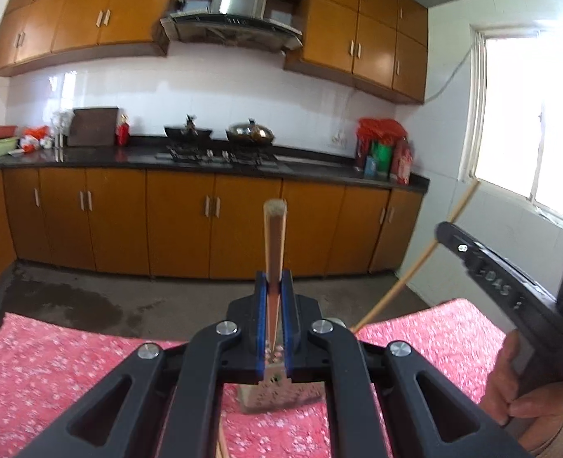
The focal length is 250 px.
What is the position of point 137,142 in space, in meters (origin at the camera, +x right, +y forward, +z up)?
(-1.041, 1.551, 0.618)

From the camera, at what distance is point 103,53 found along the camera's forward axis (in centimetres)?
109.1

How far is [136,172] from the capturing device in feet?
3.802

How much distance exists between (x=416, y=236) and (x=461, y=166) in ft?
2.220

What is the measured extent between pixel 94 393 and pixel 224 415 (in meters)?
0.330

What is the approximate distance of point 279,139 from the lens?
1.871m

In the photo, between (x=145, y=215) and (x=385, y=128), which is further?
(x=385, y=128)

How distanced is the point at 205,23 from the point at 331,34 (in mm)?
823

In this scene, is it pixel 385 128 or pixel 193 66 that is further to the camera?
pixel 385 128

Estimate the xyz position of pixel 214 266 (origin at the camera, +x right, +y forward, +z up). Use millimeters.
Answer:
(-409, 1519, -233)

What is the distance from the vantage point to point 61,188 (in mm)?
1036

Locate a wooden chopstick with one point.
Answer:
(274,236)

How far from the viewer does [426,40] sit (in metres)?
1.447

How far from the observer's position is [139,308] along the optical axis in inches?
47.61

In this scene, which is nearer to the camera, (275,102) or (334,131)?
(275,102)

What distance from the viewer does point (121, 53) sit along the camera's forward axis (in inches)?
46.53

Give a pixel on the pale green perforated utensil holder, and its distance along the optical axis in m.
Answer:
(274,397), 0.287 m

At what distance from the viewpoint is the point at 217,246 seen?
1.470 m

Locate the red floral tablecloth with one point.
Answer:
[48,368]

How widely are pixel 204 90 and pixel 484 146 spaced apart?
2088mm
